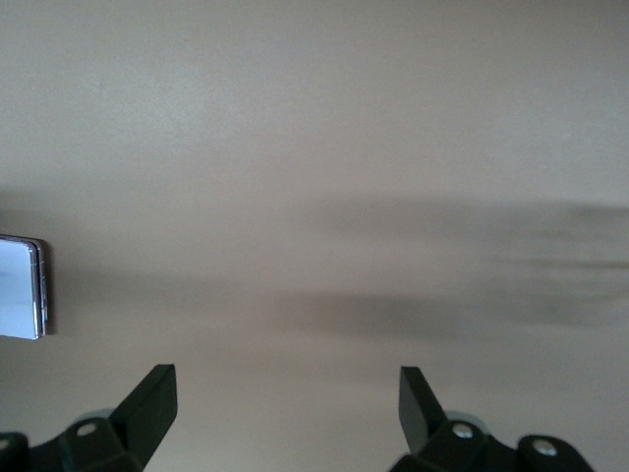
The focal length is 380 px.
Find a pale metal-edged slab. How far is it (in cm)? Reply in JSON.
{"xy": [19, 287], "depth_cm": 30.8}
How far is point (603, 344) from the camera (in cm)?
32.0
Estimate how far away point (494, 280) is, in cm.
31.2
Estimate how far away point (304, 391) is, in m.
0.339
